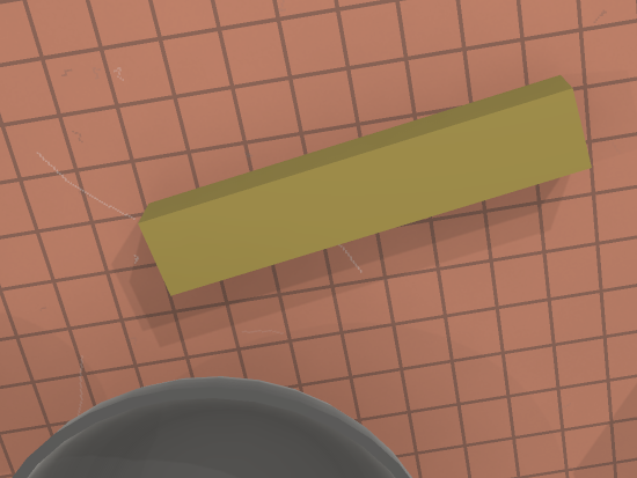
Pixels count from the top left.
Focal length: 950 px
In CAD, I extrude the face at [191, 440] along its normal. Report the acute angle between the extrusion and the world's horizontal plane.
90 deg

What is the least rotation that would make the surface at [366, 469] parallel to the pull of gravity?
49 deg

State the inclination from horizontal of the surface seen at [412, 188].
0 deg

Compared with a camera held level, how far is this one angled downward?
67 deg

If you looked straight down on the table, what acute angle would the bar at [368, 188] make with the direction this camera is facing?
67 deg

